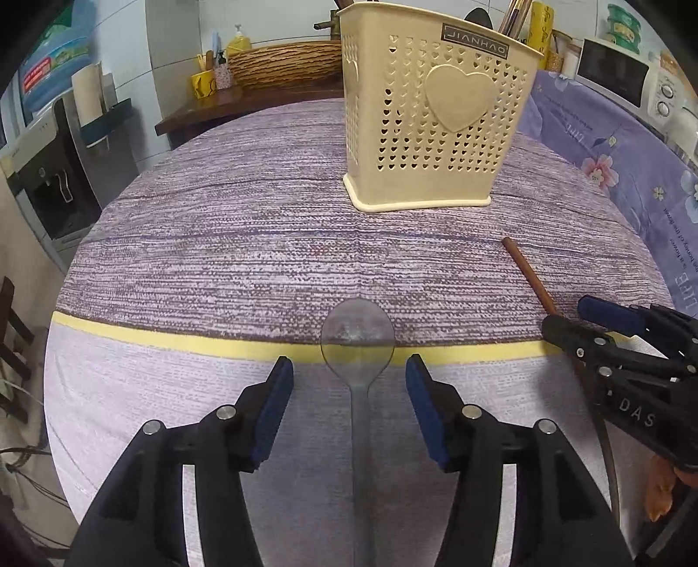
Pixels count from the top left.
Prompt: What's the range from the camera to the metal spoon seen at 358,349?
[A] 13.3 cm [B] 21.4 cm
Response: A

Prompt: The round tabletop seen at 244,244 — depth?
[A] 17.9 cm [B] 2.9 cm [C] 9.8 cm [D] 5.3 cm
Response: A

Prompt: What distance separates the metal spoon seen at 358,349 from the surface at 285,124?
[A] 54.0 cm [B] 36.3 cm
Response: B

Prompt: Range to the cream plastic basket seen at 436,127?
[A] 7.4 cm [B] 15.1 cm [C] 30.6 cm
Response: B

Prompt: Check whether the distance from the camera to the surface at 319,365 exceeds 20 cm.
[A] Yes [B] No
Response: B

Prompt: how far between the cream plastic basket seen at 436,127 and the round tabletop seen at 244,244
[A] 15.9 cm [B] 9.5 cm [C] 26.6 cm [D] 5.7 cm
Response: A

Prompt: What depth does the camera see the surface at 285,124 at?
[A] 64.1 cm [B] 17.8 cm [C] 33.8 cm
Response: C

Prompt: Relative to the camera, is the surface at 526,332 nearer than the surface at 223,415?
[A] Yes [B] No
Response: B

